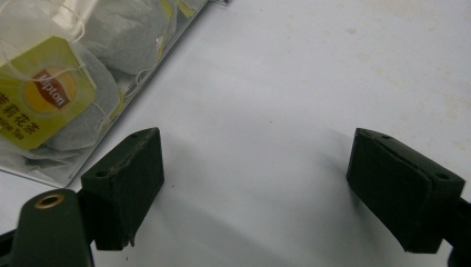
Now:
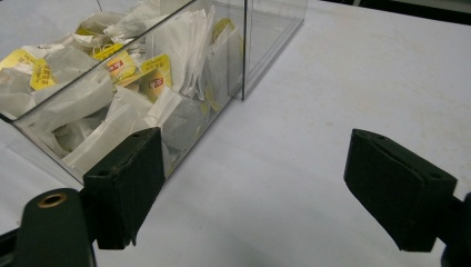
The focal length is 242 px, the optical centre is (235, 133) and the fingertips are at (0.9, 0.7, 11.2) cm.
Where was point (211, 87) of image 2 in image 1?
out of view
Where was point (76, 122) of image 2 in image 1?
out of view
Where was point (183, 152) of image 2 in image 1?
[141, 79]
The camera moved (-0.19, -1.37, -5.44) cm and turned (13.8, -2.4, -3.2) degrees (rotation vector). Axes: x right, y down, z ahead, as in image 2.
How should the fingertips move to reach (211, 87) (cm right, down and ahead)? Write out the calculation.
In image 1: out of view, so can't triangulate
Estimated depth ≈ 17.8 cm
Right of the camera = (x - centre x) · depth / focal length = (211 - 235) · 17.8 / 242 = -1.8 cm
Down from the camera = (y - centre y) · depth / focal length = (87 - 133) · 17.8 / 242 = -3.4 cm
Offset = (right, down, depth) - fingertips = (-1.8, -3.4, 17.8) - (0.9, 0.7, 11.2) = (-2.7, -4.1, 6.6) cm
Would the fingertips close on that exact spot? no
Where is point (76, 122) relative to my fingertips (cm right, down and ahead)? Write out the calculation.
In image 1: out of view, so can't triangulate
Estimated depth ≈ 12.9 cm
Right of the camera = (x - centre x) · depth / focal length = (76 - 235) · 12.9 / 242 = -8.5 cm
Down from the camera = (y - centre y) · depth / focal length = (122 - 133) · 12.9 / 242 = -0.6 cm
Offset = (right, down, depth) - fingertips = (-8.5, -0.6, 12.9) - (0.9, 0.7, 11.2) = (-9.4, -1.3, 1.7) cm
Would the fingertips close on that exact spot? no
